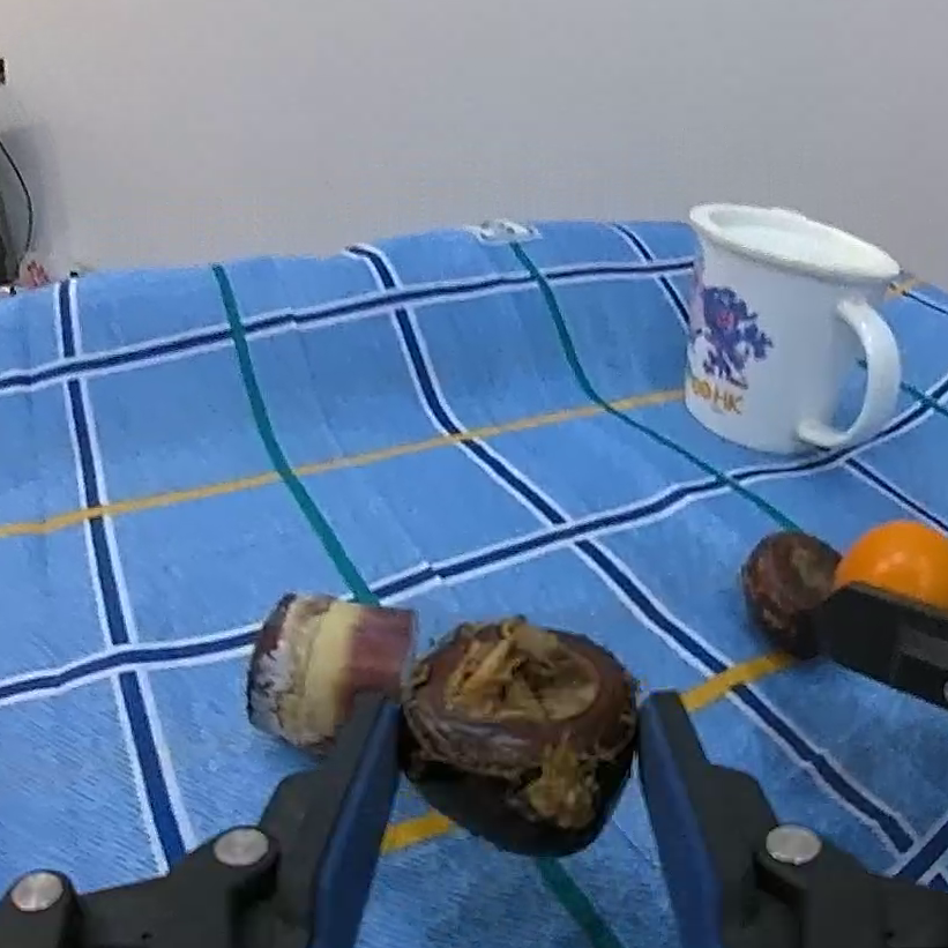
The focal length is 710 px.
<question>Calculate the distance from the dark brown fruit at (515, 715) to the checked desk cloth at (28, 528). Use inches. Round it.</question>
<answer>8 inches</answer>
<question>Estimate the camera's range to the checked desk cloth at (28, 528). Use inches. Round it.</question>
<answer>9 inches</answer>
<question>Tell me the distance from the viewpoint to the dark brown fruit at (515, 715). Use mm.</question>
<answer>110 millimeters</answer>
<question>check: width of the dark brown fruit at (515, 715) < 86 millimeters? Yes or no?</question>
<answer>yes</answer>
